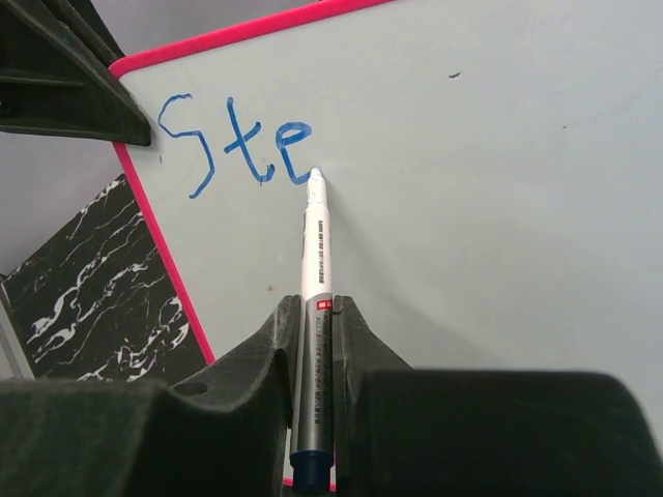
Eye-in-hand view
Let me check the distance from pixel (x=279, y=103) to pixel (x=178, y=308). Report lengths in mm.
316
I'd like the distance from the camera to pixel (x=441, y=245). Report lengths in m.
0.191
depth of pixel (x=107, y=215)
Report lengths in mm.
563
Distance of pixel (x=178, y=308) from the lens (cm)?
44.8
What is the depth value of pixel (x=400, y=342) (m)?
0.219
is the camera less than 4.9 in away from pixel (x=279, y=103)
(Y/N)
N
